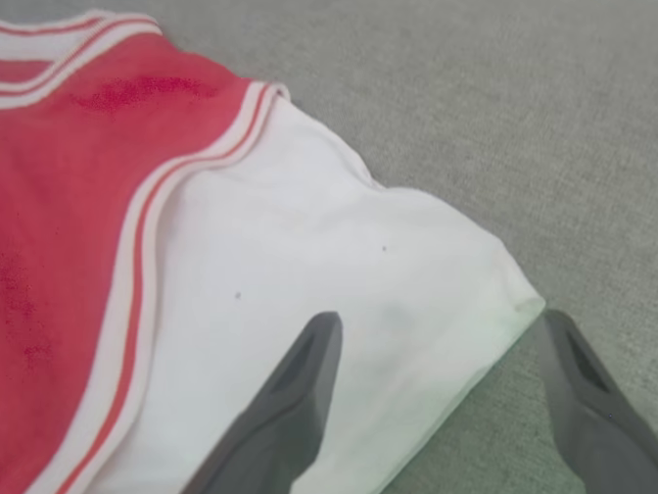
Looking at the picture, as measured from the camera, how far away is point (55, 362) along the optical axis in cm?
16.5

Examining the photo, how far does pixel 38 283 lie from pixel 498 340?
0.497ft

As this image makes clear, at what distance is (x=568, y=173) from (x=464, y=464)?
10.8 cm

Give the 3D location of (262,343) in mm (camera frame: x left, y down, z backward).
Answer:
(20, 30, -157)

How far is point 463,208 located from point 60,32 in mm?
204

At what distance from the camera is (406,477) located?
0.448 ft

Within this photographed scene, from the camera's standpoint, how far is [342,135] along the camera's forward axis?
0.628 ft

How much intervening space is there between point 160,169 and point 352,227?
7.5 centimetres

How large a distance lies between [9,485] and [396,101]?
17.4 centimetres

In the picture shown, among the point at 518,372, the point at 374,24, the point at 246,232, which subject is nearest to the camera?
the point at 518,372

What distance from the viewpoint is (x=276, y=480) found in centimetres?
7.5

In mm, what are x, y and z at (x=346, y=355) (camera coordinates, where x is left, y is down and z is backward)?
(-5, 33, -148)

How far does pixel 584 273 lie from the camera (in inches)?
5.90

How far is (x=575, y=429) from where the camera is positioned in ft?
0.25

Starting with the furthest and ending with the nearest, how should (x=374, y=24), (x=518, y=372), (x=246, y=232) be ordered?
(x=374, y=24)
(x=246, y=232)
(x=518, y=372)

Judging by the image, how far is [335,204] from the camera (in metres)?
0.17

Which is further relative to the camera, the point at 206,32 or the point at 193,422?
the point at 206,32

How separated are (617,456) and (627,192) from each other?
0.13 meters

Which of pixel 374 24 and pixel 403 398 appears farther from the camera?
pixel 374 24

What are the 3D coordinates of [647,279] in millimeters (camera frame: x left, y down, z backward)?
(-106, 11, -146)

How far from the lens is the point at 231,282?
0.17 meters

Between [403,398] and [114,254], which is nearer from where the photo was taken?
[403,398]

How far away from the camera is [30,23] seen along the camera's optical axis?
0.857ft
